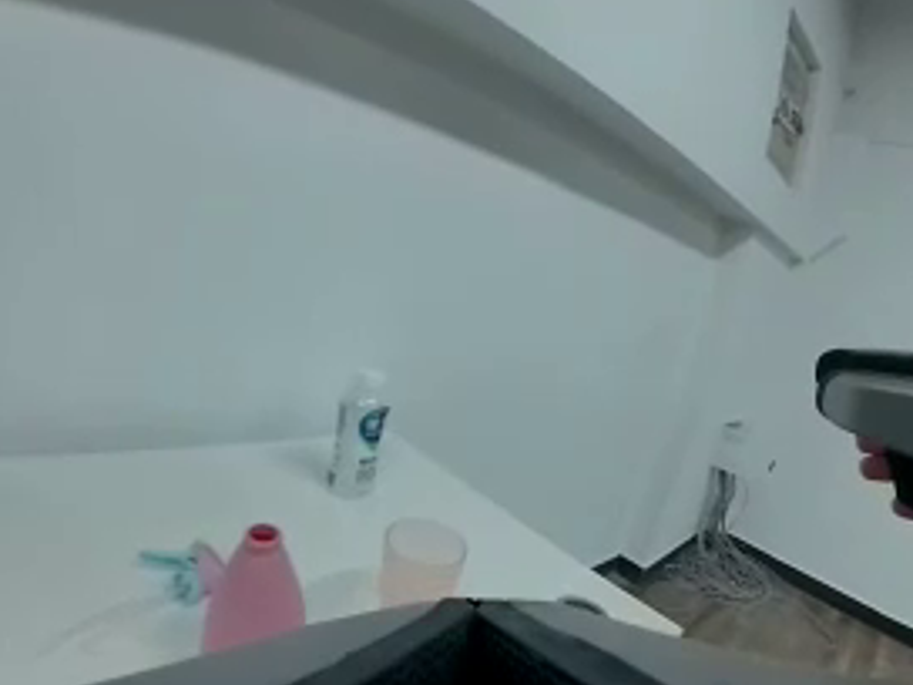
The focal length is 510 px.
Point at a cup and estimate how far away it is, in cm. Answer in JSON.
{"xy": [424, 562], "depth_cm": 43.5}
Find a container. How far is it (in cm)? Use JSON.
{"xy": [256, 589], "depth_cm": 31.9}
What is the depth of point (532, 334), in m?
1.211
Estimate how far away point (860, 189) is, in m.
2.064
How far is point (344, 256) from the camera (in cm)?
82.6
